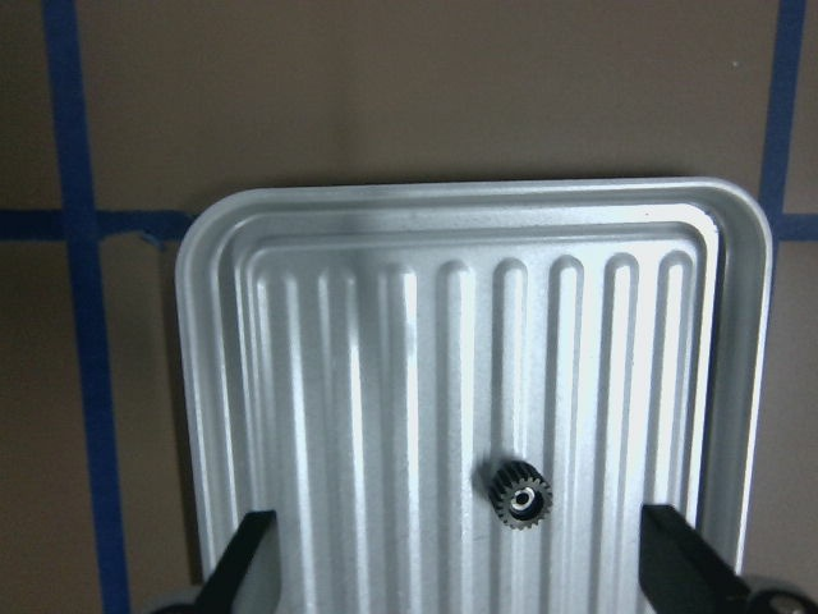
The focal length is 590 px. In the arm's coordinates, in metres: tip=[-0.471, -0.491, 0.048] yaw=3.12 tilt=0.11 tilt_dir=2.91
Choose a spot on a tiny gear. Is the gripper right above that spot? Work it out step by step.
Tiny gear: at (518, 491)
Going straight down, the gripper lands at: (426, 441)
Error right in the image ≈ 0.033 m
Error up in the image ≈ -0.019 m
Image right, in the arm's axes = (cos(yaw), sin(yaw)) = (cos(3.12), sin(3.12)) = (-1.000, 0.022)
Image up, in the arm's axes = (-sin(yaw), cos(yaw)) = (-0.022, -1.000)
Move = error right · image right + error up · image up = 0.033 · (-1.000, 0.022) + (-0.019) · (-0.022, -1.000) = (-0.033, 0.020) m
Goal = tip + move = (-0.471, -0.491) + (-0.033, 0.020) = (-0.504, -0.471) m
Length of the move = √((-0.033)² + 0.020²) = 0.039 m
Lined up (within 0.02 m)? 0.039 ≥ 0.02, so no
